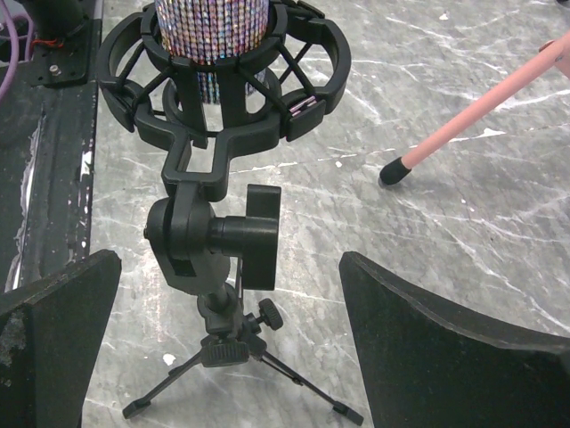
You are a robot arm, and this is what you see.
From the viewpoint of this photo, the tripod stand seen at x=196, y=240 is 4.0 inches away.
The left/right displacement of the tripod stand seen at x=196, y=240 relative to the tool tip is 0.2 inches to the left.
